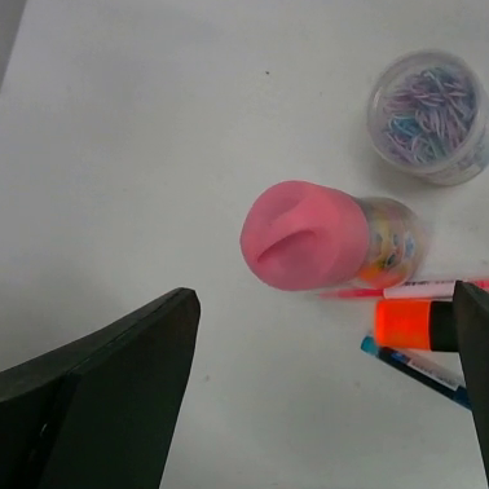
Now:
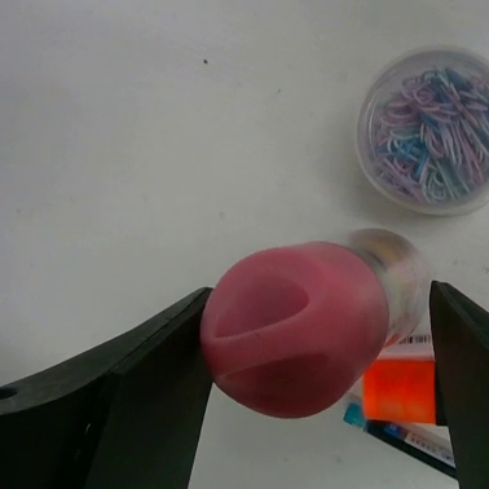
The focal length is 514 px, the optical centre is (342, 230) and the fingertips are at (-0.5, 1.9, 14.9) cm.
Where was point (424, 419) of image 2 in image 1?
[422, 346]
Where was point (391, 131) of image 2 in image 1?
[393, 114]
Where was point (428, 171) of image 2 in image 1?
[421, 143]
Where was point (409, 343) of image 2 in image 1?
[411, 286]
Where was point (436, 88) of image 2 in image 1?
[430, 82]
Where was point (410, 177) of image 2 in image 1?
[407, 148]
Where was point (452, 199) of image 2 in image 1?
[437, 164]
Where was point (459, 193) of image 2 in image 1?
[444, 159]
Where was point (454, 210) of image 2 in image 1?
[449, 180]
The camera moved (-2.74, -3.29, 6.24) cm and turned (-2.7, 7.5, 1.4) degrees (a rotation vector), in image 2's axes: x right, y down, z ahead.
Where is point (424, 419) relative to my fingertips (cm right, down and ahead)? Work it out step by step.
Same point in image 1: (422, 346)
Lens distortion: small
Corrected for the turn = (422, 346) rotated by (2.7, -7.5, -1.4) degrees = (356, 318)
Shift in y = 318 - 419 = -101 px
Pixels from centre = 318 - 230 = 88 px
Depth = (focal length * move down - pixels from centre * move ahead) / shift = (514 * (-3.29) - 88 * 6.24) / (-101) = (-1691.06 - 549.12) / (-101) = -2240.18 / (-101) = 22.2 cm
Right of the camera = (x - centre x) * depth / focal length = (424 - 342) * 22.2 / 514 = 3.5 cm
Down from the camera = (y - centre y) * depth / focal length = (419 - 230) * 22.2 / 514 = 8.2 cm
Offset = (right, down, depth) - fingertips = (3.5, 8.2, 22.2) - (-0.5, 1.9, 14.9) = (4.0, 6.3, 7.3) cm
Would the fingertips close on that exact spot? no
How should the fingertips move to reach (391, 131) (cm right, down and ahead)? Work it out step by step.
Same point in image 1: (393, 114)
Lens distortion: small
Corrected for the turn = (393, 114) rotated by (2.7, -7.5, -1.4) degrees = (323, 88)
Shift in x = 323 - 391 = -68 px
Pixels from centre = 323 - 342 = -19 px
Depth = (focal length * move right - pixels from centre * move ahead) / shift = (514 * (-2.74) - (-19) * 6.24) / (-68) = (-1408.36 - (-118.56)) / (-68) = -1289.8 / (-68) = 19.0 cm
Right of the camera = (x - centre x) * depth / focal length = (391 - 342) * 19.0 / 514 = 1.8 cm
Down from the camera = (y - centre y) * depth / focal length = (131 - 230) * 19.0 / 514 = -3.7 cm
Offset = (right, down, depth) - fingertips = (1.8, -3.7, 19.0) - (-0.5, 1.9, 14.9) = (2.3, -5.6, 4.1) cm
Would the fingertips close on that exact spot? no
